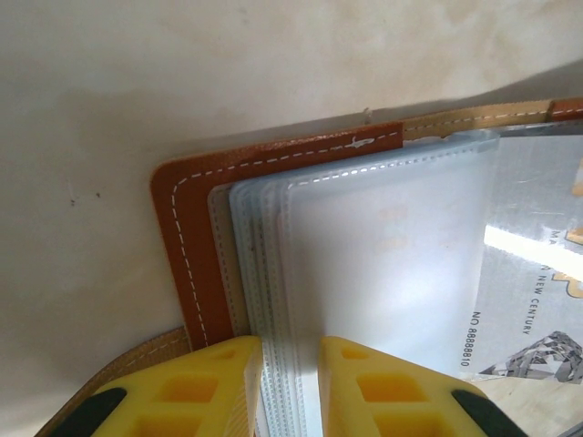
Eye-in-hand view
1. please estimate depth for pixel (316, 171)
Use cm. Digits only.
7.4
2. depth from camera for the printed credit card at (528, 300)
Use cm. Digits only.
11.0
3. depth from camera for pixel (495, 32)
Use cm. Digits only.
8.7
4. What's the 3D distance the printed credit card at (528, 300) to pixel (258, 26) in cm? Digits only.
11.0
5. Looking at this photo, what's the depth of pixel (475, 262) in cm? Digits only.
9.9
